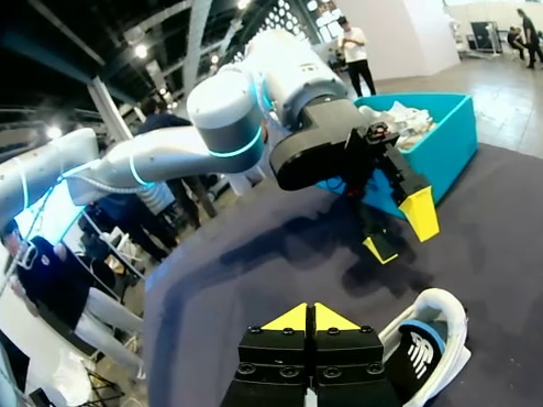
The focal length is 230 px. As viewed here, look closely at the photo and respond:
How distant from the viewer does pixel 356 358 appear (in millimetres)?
63

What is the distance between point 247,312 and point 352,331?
1.154 ft

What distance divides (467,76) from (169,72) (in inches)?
303.94

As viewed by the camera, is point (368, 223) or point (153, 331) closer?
point (368, 223)

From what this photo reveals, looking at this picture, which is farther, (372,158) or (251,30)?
(251,30)

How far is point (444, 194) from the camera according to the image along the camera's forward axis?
343 millimetres

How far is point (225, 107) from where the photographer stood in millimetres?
283

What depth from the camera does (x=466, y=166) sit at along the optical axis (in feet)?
1.173

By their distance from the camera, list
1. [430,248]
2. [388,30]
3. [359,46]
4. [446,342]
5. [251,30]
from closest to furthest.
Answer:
1. [446,342]
2. [430,248]
3. [359,46]
4. [388,30]
5. [251,30]

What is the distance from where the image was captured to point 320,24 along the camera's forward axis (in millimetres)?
4808

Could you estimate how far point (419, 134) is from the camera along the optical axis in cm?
42.9

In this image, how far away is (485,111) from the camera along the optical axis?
5.763ft

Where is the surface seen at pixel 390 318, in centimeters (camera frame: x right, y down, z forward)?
(14.9, 14.8, 24.2)

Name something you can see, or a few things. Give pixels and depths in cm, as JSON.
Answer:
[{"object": "shoe", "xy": [429, 350], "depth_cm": 14.0}]

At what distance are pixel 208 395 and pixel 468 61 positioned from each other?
793.6cm

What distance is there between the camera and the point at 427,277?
0.254 metres

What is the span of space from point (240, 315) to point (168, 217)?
3344 mm

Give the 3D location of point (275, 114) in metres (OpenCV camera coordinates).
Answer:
(0.002, -0.112, 0.281)
